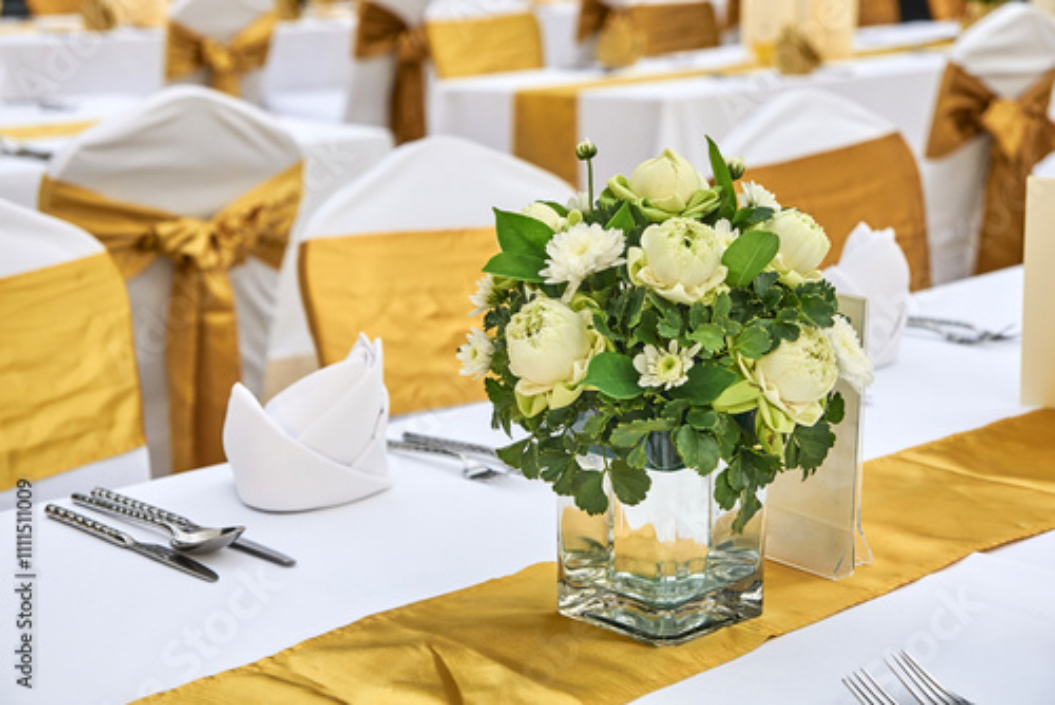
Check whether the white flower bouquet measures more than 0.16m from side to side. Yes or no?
Yes
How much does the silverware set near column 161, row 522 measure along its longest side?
It comes to about 0.2m.
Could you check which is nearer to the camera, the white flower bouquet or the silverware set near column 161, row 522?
The nearer one is the white flower bouquet.
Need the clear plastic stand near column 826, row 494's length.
About 0.2m, I think.
